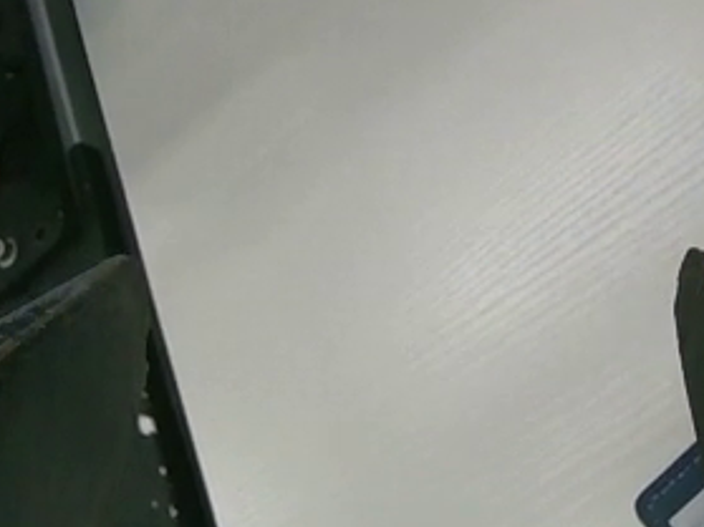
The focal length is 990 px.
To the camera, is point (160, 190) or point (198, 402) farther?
point (160, 190)

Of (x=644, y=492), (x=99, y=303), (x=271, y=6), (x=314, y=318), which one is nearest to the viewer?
(x=99, y=303)

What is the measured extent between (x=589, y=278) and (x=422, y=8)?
12.6 cm

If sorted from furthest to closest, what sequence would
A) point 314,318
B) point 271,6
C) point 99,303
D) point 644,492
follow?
point 271,6, point 314,318, point 644,492, point 99,303

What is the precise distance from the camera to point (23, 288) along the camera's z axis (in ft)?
1.476

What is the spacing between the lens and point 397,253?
1.111 feet

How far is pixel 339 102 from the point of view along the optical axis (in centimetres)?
37.1

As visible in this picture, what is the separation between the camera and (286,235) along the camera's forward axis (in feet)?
1.221

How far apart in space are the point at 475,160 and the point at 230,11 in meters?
0.153

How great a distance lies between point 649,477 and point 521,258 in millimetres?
76

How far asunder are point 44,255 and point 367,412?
0.182 meters

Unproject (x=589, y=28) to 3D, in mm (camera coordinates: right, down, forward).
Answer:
(77, -76, 311)

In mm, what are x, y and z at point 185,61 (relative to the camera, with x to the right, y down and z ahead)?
(-72, -89, 433)

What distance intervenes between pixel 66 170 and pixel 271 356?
0.148 meters

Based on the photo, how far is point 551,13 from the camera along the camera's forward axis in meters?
0.322

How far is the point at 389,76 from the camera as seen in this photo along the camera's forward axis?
359 mm

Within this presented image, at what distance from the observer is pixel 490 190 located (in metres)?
0.321

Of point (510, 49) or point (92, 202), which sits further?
point (92, 202)

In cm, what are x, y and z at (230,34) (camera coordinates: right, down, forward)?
(-5.1, -9.8, 41.9)

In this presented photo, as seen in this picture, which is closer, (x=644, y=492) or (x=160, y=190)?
(x=644, y=492)

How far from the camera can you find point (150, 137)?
0.435 m

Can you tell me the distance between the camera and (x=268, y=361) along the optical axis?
0.363m

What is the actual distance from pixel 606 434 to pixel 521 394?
30 mm
